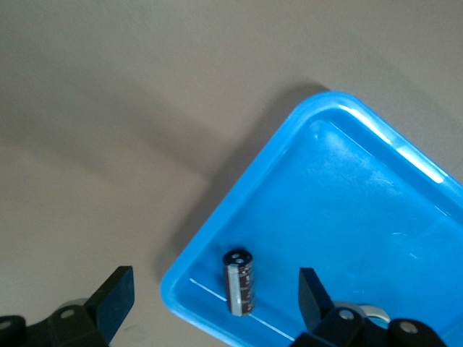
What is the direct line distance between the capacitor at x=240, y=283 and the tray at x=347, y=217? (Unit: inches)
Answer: 4.8 in
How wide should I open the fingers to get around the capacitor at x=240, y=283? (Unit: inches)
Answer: 1.1 in
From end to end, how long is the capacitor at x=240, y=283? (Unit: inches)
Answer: 2.7 in
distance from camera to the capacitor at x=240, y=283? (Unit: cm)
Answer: 26.9 cm
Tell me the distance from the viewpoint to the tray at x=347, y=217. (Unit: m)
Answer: 0.275 m
